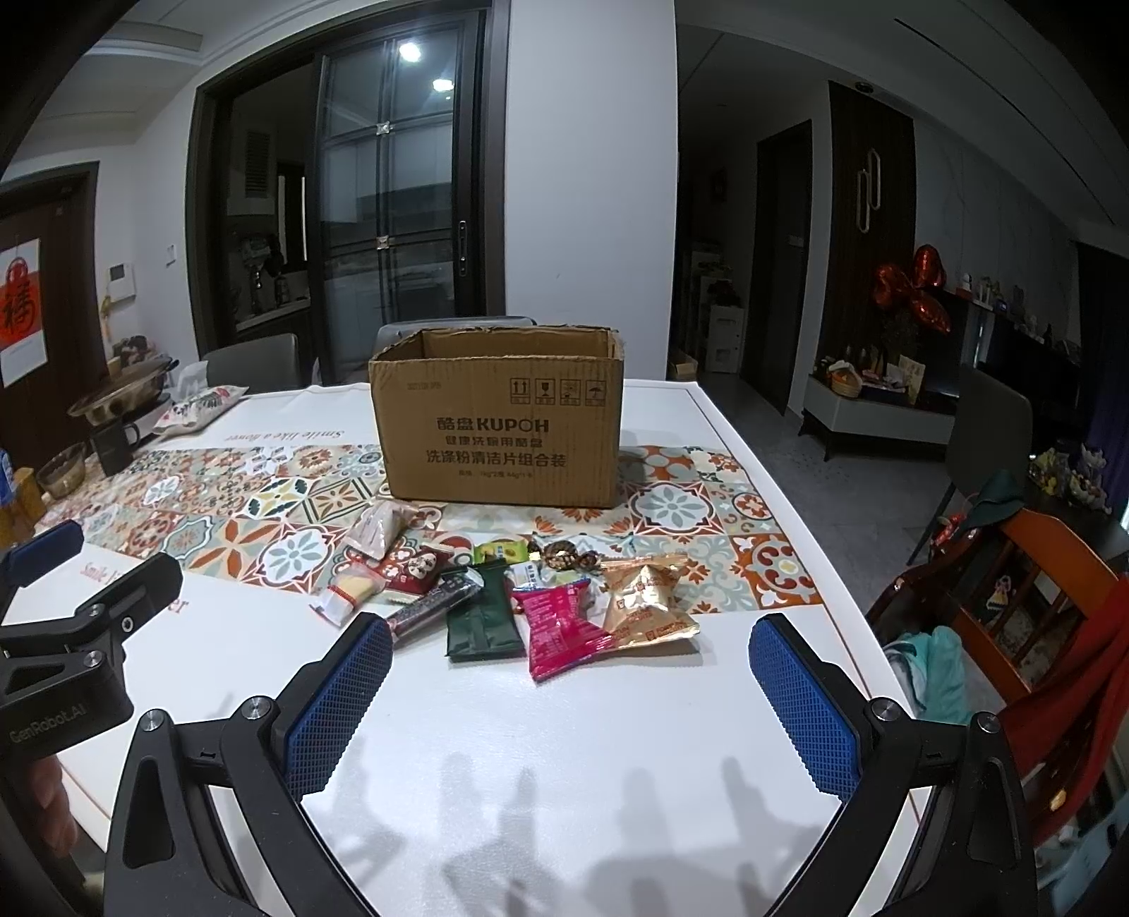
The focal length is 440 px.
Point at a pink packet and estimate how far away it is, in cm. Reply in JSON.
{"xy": [562, 641], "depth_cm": 25.8}
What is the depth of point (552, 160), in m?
1.162
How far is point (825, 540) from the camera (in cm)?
150.6
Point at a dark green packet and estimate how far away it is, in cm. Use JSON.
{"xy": [480, 628], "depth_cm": 28.0}
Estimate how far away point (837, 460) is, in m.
2.120
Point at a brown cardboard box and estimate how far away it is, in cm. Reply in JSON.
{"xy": [484, 415], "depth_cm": 37.2}
